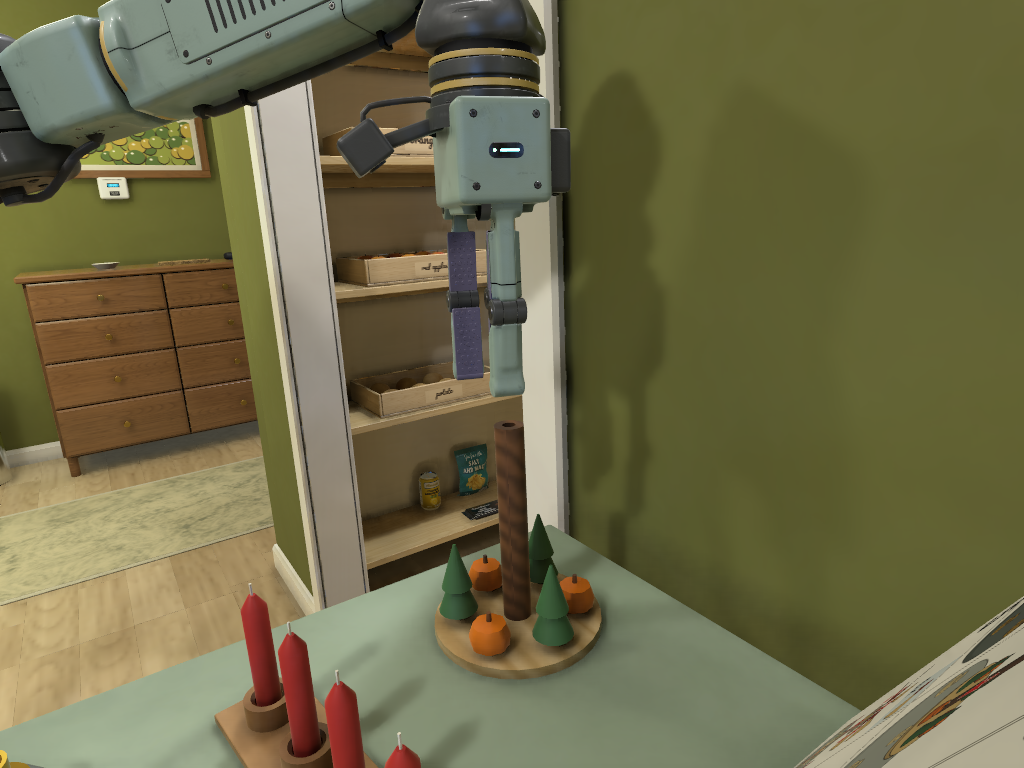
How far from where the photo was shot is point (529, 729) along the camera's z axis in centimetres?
36.2

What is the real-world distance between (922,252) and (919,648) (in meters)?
0.227

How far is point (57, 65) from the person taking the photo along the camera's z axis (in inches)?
15.33

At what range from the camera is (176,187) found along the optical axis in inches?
124.09

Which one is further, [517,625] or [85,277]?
[85,277]

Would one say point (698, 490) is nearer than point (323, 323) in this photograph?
Yes

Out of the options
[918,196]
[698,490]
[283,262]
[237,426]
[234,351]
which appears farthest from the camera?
[237,426]

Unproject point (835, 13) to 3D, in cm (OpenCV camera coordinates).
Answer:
(17.6, -20.1, 34.4)

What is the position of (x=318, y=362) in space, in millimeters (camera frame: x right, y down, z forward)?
(-443, -49, 1449)

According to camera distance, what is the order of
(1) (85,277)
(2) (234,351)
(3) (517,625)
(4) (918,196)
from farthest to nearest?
1. (2) (234,351)
2. (1) (85,277)
3. (3) (517,625)
4. (4) (918,196)

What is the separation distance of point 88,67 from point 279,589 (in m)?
1.751

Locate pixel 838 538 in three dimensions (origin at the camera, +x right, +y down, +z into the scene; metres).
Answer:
(0.205, 0.097, 0.398)

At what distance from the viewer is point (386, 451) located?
2.032m

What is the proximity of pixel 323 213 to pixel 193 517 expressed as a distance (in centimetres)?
152.1

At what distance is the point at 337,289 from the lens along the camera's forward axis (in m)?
1.625

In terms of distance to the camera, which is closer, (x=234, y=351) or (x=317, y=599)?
(x=317, y=599)

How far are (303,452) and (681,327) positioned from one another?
3.905 ft

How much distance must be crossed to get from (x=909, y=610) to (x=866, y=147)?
264 mm

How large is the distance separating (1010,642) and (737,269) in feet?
0.968

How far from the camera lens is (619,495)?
0.567 m

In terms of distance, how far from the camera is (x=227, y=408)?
3.108 meters

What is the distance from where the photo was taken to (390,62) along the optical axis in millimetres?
1786

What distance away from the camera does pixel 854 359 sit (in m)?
0.369
